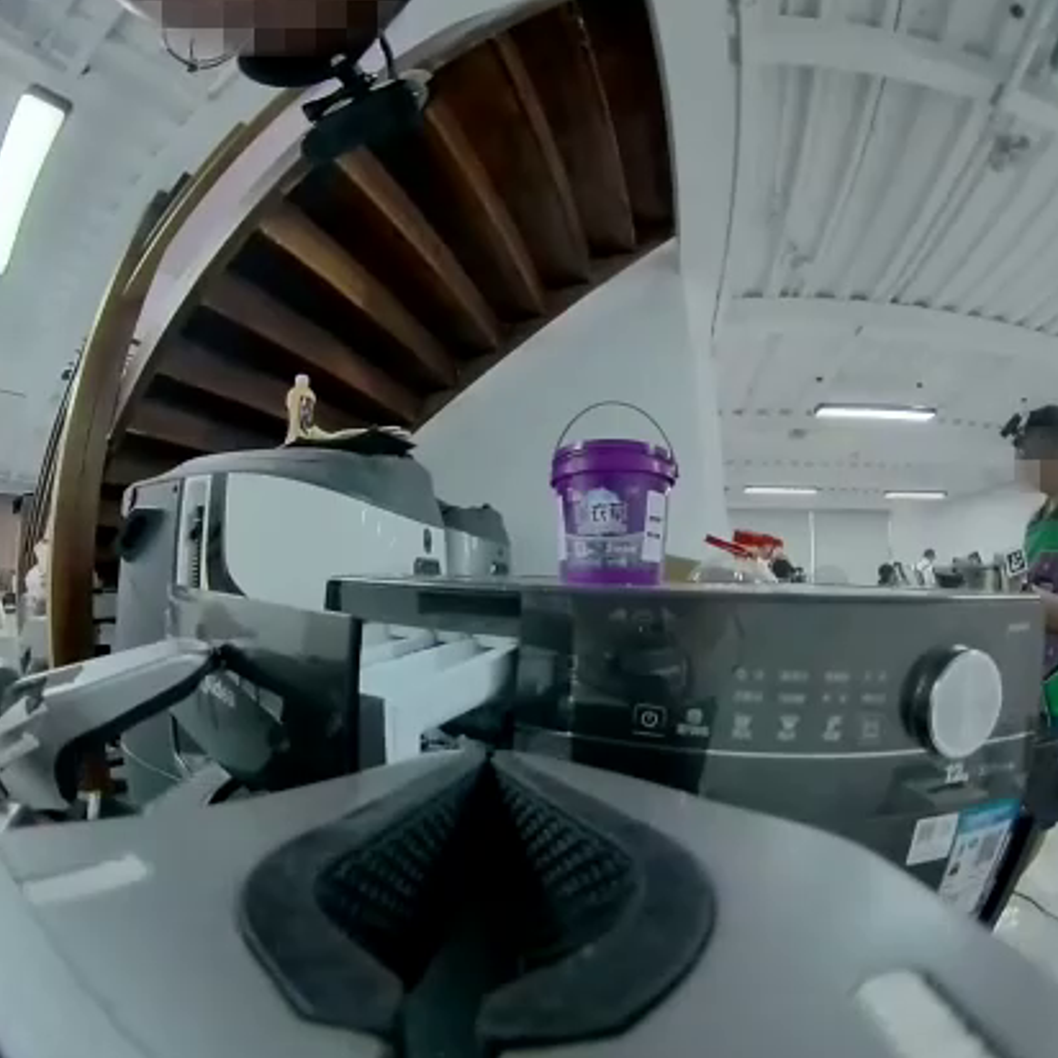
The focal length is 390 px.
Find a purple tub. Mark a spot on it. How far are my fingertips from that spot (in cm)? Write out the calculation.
Where the fingertips would meet: at (468, 742), depth ≈ 10.7 cm
Purple tub: at (609, 502), depth ≈ 44.2 cm
Ahead = object depth - fingertip depth = 44.2 - 10.7 = 33.5 cm
Right of the fingertips ≈ 14.5 cm
Down from the fingertips ≈ -12.2 cm
Total distance = √(ahead² + right² + down²) = √(33.5² + 14.5² + (-12.2)²) = 38.5 cm
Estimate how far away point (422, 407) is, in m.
1.915
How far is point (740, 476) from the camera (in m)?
4.556
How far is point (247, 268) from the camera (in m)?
0.926
